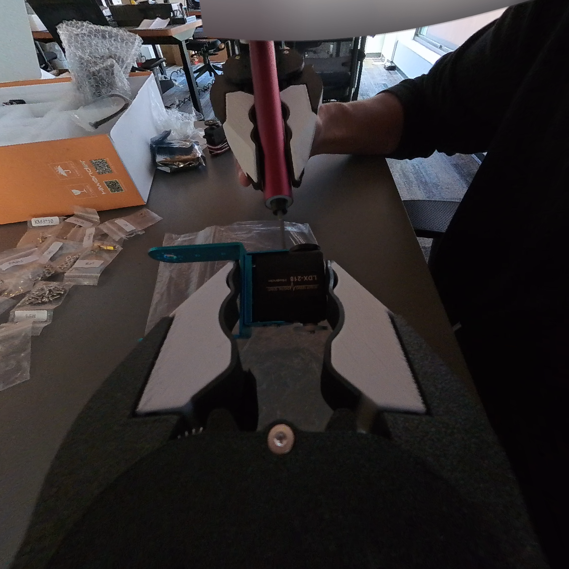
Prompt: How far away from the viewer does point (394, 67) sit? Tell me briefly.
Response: Measured from the camera, point (394, 67) is 154 inches away.

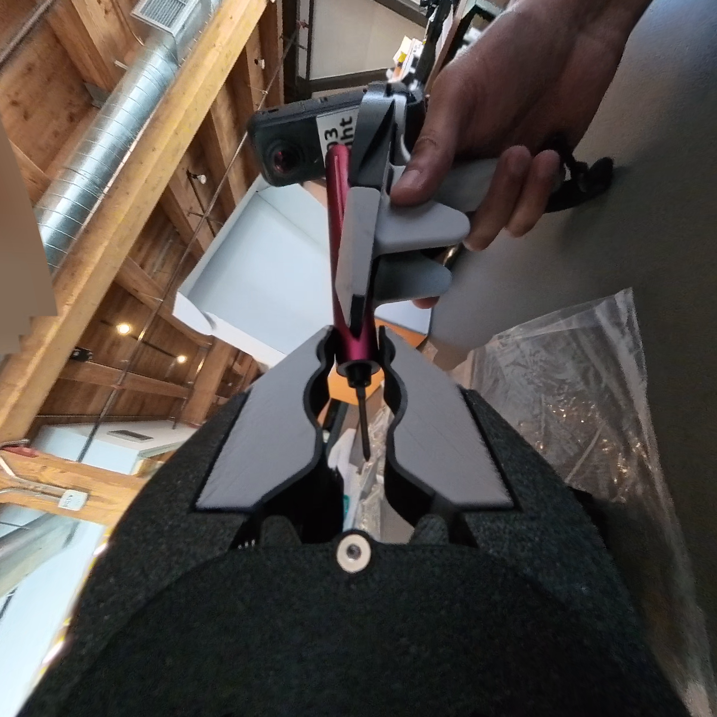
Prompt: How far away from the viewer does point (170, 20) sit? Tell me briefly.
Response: Measured from the camera, point (170, 20) is 94 inches away.

